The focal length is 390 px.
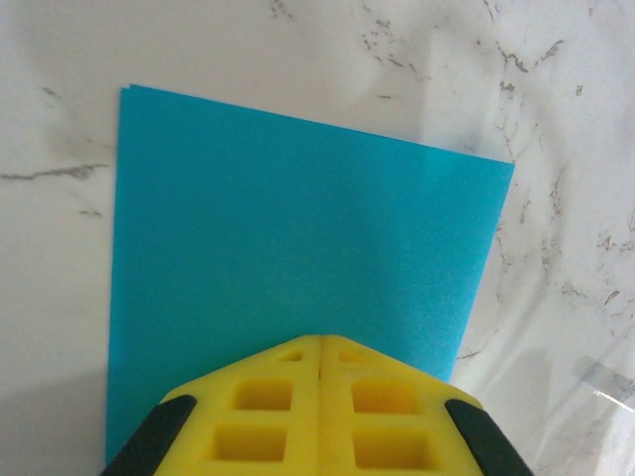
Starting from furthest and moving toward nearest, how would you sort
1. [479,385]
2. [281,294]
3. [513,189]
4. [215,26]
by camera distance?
[479,385] → [513,189] → [281,294] → [215,26]

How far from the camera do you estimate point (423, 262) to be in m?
0.103

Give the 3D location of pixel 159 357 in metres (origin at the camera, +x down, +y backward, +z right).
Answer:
(0.022, -0.071, -0.029)

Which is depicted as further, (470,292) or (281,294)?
(470,292)

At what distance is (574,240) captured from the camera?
6.09 inches

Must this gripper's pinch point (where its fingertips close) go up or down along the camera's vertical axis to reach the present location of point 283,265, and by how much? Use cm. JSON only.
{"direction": "up", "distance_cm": 2.4}

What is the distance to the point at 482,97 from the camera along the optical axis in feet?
0.325

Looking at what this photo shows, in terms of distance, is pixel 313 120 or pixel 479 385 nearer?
pixel 313 120

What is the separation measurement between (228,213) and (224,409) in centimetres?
3.3

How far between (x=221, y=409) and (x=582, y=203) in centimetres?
15.3

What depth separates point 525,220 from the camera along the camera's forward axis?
0.128 metres

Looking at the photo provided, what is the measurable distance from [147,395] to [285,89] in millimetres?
62

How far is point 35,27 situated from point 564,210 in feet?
0.520

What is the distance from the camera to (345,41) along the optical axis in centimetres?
7.3

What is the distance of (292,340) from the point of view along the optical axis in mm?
87

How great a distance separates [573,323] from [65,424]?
0.201 meters

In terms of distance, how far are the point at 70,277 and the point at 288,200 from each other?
0.127ft

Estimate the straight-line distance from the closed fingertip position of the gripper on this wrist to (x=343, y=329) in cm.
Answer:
0.9

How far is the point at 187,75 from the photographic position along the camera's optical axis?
60 millimetres

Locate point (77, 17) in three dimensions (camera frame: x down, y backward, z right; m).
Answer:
(-0.029, -0.051, -0.031)

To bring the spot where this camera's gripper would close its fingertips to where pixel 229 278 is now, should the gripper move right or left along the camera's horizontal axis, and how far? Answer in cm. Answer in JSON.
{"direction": "left", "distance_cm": 1.7}

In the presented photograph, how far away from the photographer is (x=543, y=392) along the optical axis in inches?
7.30

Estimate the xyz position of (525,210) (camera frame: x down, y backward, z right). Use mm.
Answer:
(-8, -127, 69)

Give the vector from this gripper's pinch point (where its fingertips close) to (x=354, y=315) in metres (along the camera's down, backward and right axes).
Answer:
(-0.010, 0.000, 0.008)

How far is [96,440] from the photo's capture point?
0.227 ft

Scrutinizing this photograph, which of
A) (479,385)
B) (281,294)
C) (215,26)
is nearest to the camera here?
(215,26)

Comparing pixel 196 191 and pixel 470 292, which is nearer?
pixel 196 191
